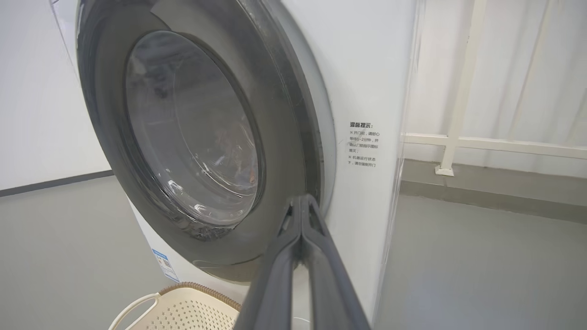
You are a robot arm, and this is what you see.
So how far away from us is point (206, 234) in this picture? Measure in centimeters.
36.5 cm

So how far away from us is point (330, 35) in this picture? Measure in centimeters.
18.8 cm

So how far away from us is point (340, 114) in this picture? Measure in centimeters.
21.1 cm

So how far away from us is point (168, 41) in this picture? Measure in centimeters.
27.4 cm

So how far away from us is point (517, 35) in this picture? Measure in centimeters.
64.8 cm

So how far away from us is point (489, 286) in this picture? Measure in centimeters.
52.2 cm

